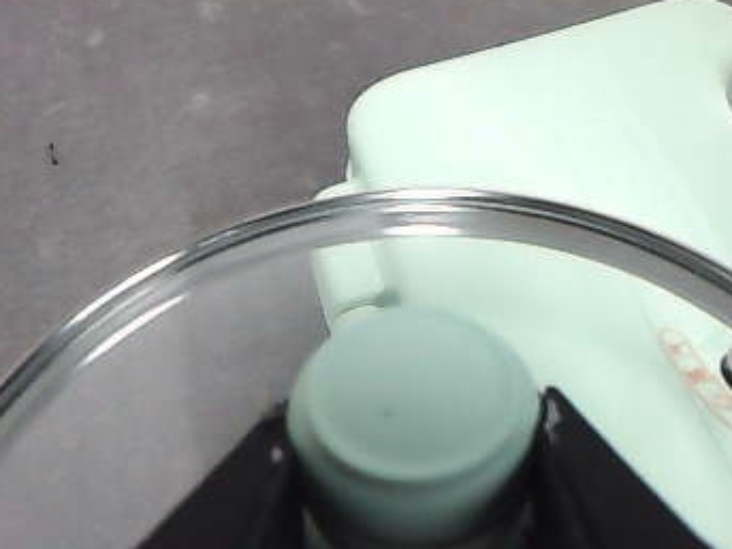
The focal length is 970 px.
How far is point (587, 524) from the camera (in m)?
0.09
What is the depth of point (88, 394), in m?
0.17
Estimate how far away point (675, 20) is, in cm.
37.7
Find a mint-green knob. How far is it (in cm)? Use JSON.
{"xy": [412, 409], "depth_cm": 11.2}
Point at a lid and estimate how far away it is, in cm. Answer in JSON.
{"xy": [508, 300], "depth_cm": 19.6}
